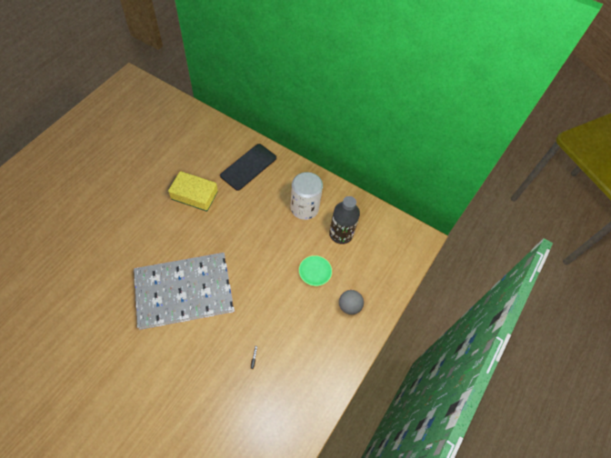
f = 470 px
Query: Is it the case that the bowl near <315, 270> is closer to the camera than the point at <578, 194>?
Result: Yes.
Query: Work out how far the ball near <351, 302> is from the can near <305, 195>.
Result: 27 cm.
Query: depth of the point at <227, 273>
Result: 110 cm.
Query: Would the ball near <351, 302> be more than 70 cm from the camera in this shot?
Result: Yes.
